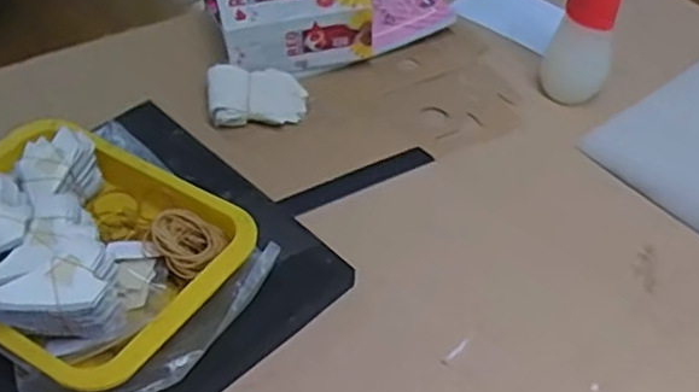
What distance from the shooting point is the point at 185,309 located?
52.9 cm

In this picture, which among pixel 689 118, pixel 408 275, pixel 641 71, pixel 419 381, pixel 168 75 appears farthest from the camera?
pixel 168 75

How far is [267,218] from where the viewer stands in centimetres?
65.9

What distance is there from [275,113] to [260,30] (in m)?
0.087

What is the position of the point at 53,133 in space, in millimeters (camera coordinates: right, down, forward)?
(-248, -51, 623)

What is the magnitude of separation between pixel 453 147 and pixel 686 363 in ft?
0.970

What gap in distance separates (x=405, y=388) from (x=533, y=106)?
1.201 ft

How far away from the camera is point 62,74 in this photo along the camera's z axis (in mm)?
816

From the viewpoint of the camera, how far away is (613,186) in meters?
0.705

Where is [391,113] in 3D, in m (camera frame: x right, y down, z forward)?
(0.044, -0.082, 0.762)

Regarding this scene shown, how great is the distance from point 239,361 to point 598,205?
367mm

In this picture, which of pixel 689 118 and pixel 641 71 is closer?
pixel 689 118

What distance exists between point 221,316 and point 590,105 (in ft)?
1.537

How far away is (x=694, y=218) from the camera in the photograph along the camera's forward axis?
26.66 inches

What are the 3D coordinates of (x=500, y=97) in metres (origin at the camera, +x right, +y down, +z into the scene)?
(0.161, -0.103, 0.789)

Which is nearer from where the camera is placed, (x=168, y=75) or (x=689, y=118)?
(x=689, y=118)

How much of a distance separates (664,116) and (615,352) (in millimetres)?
298

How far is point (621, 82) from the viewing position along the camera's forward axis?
32.23 inches

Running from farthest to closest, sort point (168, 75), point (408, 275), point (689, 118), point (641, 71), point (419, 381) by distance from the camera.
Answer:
point (168, 75), point (641, 71), point (689, 118), point (408, 275), point (419, 381)

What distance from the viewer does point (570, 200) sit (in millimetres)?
690

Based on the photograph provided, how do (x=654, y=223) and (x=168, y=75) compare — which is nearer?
(x=654, y=223)

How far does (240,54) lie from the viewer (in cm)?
76.2

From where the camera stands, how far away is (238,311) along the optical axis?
0.553 metres
